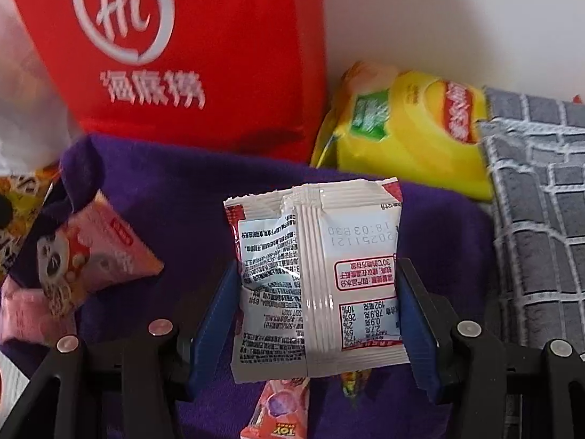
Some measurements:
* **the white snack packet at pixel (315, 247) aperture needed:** 0.05 m
